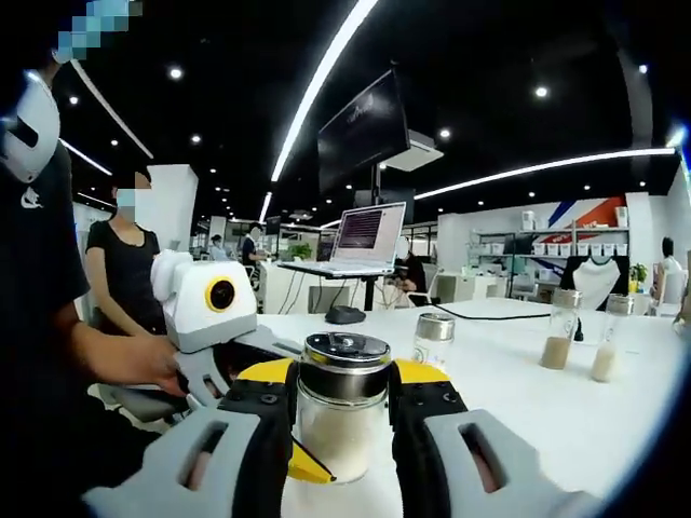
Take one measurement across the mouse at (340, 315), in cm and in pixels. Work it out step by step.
Real size ≈ 9.5 cm
Endpoints: (325, 315), (365, 315)
Size in pixels = 365 - 325 = 40 px
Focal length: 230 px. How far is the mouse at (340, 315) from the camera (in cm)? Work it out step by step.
Distance = focal length · real size / size in pixels = 230 · 9.5 / 40 = 54.6 cm
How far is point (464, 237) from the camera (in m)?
5.17
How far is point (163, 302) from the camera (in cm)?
13.8
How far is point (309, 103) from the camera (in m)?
2.00
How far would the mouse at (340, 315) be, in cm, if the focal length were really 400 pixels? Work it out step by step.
Distance = focal length · real size / size in pixels = 400 · 9.5 / 40 = 95.0 cm
